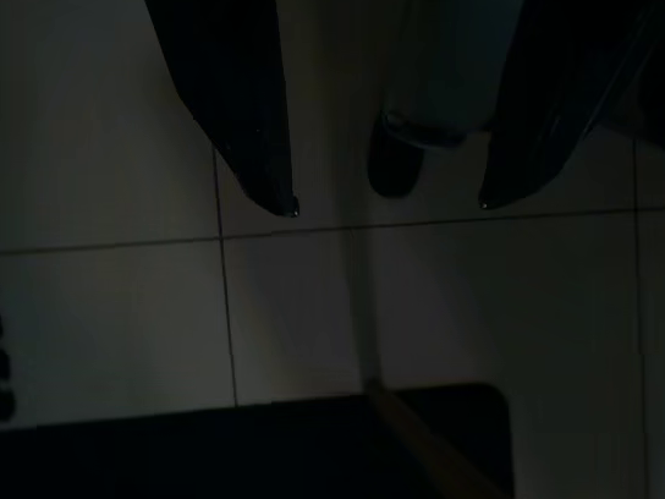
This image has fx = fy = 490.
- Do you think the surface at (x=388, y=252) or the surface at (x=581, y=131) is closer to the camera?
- The surface at (x=581, y=131), I think.
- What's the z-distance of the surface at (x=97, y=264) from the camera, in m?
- 0.650 meters or so.
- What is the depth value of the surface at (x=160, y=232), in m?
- About 0.653 meters.
